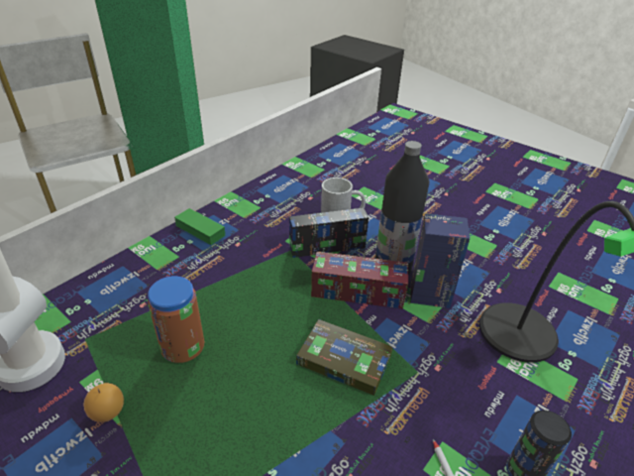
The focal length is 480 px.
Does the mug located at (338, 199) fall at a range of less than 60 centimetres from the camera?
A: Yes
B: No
B
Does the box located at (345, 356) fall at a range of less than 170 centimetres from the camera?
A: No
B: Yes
B
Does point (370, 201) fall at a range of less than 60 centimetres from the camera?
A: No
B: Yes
A
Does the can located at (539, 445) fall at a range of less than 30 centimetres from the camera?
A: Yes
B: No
B
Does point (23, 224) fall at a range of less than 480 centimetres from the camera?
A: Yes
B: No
A
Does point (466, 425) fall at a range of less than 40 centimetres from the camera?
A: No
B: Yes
A
